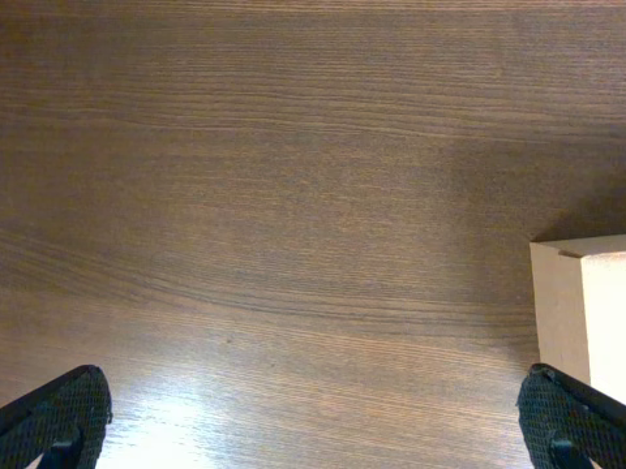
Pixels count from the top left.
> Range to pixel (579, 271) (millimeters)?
Roughly 240 millimeters
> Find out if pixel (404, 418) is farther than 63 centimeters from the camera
No
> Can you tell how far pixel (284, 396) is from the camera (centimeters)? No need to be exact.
Roughly 39 centimeters
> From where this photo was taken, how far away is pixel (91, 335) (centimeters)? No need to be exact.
Roughly 43 centimeters
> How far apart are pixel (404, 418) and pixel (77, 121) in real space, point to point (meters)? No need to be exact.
Roughly 0.42 meters
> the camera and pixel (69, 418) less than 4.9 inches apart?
Yes
